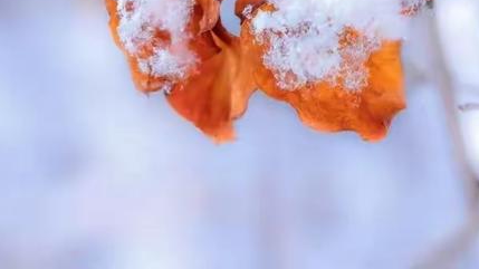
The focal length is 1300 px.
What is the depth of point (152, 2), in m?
0.192
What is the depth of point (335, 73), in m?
0.187
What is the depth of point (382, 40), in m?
0.185
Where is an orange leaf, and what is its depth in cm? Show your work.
Position in the image: (334, 95)
Opposite edges: (251, 68), (404, 106)
Size in pixels = sqrt((404 - 251)**2 + (106 - 68)**2) = 158 px
Actual size ~ 2.3 cm
Depth = focal length * actual size / size in pixels = 1300 * 2.3 / 158 = 18.9 cm
